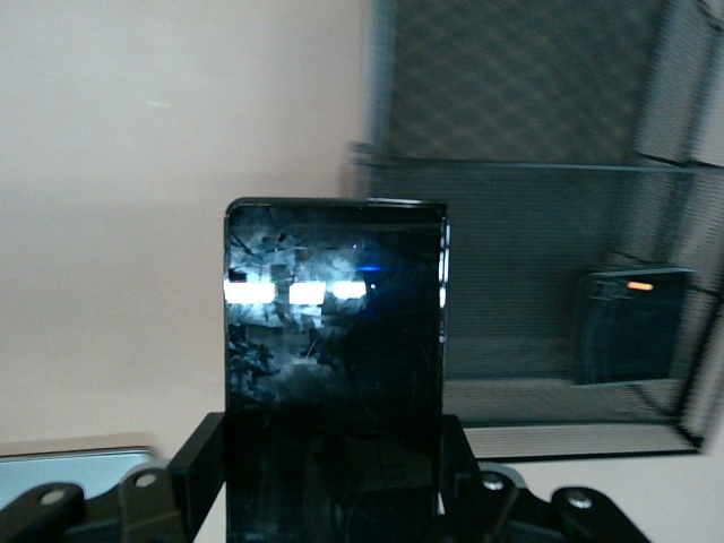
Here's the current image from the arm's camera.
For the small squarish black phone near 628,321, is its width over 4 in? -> no
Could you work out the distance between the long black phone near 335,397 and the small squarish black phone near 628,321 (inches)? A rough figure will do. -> 9 in
